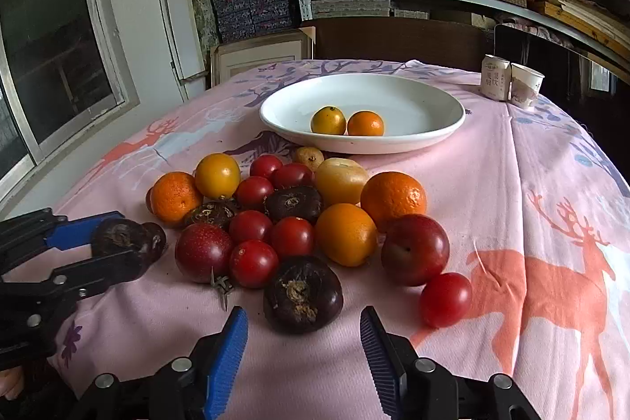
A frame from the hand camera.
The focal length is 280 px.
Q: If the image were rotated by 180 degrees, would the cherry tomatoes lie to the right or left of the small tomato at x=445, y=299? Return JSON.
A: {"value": "right"}
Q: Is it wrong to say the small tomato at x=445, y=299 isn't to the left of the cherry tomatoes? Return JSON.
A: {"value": "no"}
